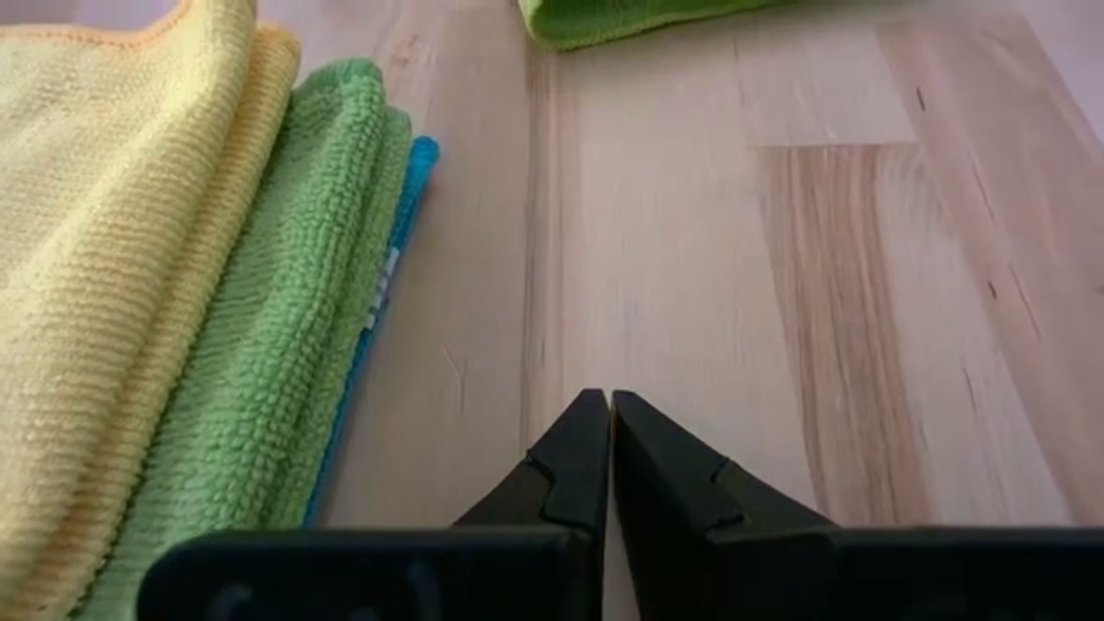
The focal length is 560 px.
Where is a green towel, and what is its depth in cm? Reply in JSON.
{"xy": [244, 432], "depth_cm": 7.7}
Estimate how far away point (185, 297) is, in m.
0.084
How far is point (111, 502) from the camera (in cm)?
7.3
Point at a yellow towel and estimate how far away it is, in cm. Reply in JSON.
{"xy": [144, 111], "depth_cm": 9.4}
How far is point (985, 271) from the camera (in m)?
0.127
